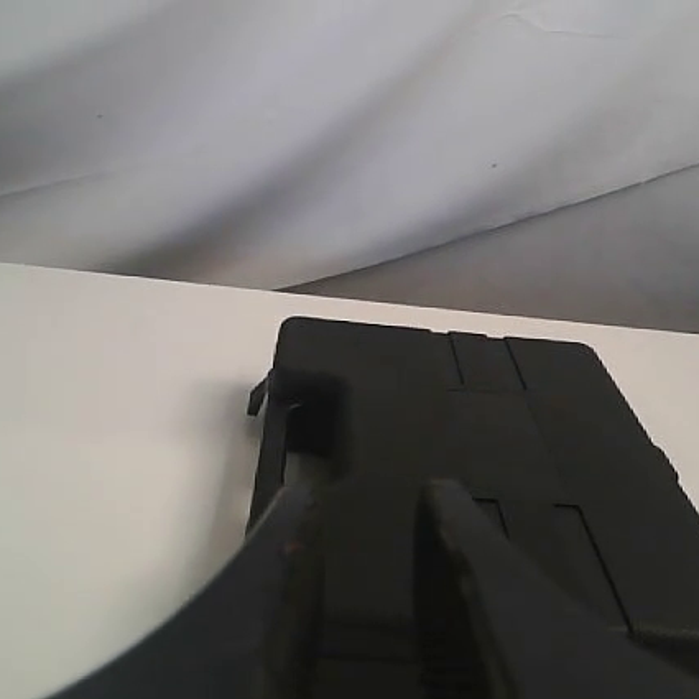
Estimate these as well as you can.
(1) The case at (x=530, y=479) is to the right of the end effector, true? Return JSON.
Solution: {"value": true}
